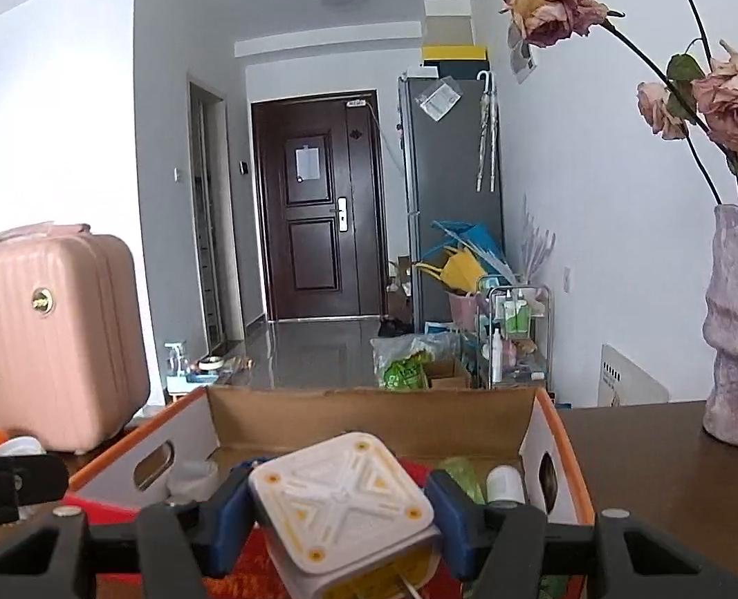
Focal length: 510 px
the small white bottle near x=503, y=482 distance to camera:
0.35 m
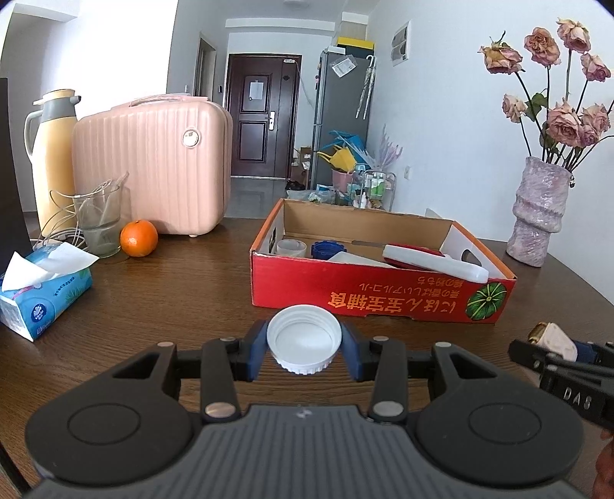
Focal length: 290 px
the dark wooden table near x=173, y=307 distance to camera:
0.30 m
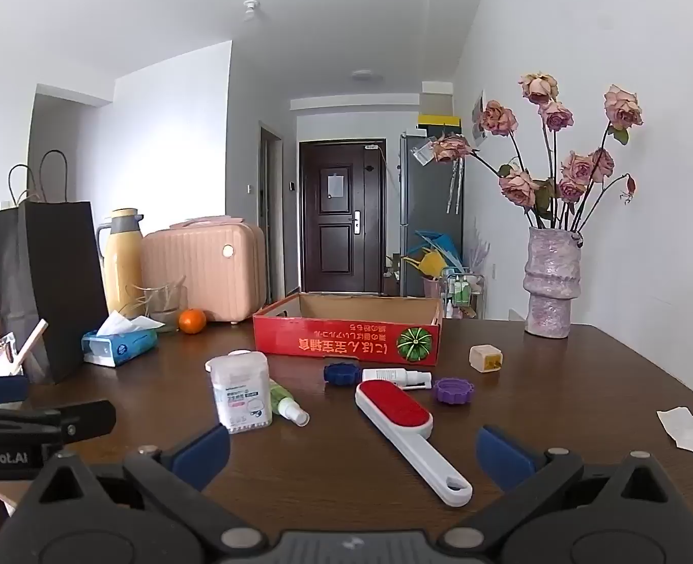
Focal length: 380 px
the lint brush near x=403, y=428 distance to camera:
0.36 m
